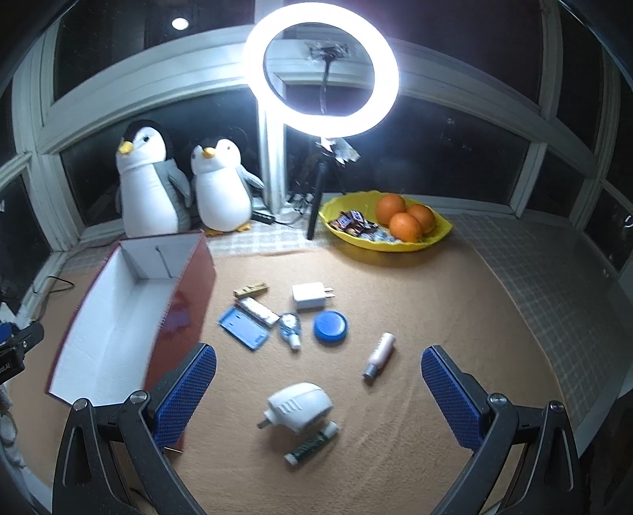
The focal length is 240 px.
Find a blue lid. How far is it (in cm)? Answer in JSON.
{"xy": [330, 324], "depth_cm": 34.9}
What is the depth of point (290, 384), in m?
0.29
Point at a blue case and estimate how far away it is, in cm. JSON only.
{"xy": [234, 321], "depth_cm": 35.5}
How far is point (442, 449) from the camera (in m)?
0.22
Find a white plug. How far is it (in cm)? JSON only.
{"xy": [308, 296], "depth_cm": 37.5}
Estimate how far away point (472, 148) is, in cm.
56.4
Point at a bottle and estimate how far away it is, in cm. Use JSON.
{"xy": [381, 353], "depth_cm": 31.0}
